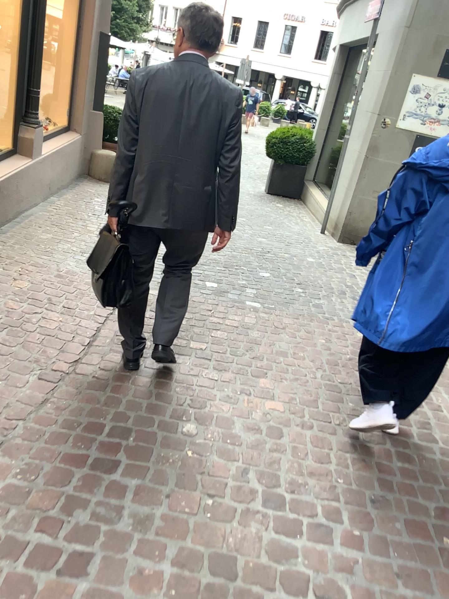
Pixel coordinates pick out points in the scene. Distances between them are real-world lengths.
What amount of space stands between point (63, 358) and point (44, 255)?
151 centimetres

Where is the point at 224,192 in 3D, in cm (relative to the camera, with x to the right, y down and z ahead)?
(0, -44, 215)

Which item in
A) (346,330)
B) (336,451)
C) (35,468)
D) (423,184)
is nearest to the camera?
(35,468)

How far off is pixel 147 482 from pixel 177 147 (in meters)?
1.30

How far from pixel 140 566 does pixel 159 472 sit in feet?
1.33

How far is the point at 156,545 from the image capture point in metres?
1.54

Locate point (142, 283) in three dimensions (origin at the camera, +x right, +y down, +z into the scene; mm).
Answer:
(-362, -44, 2211)

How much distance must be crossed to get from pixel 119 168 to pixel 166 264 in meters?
0.51

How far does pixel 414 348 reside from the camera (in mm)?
1850

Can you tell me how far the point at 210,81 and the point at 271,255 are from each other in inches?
116

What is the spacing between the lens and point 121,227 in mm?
2219

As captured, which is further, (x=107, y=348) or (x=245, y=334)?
(x=245, y=334)

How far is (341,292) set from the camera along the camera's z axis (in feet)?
14.1

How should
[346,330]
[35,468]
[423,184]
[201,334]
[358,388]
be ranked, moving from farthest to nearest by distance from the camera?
[346,330]
[201,334]
[358,388]
[423,184]
[35,468]

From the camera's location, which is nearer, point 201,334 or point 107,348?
point 107,348

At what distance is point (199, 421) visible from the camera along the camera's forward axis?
2199 millimetres

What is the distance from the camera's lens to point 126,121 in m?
2.06

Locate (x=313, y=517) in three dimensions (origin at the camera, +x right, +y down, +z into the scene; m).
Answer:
(0.32, 0.80, 1.77)

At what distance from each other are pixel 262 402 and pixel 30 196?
330cm

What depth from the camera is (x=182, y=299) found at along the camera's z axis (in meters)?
2.38

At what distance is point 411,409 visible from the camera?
91.4 inches

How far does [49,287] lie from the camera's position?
3213 millimetres
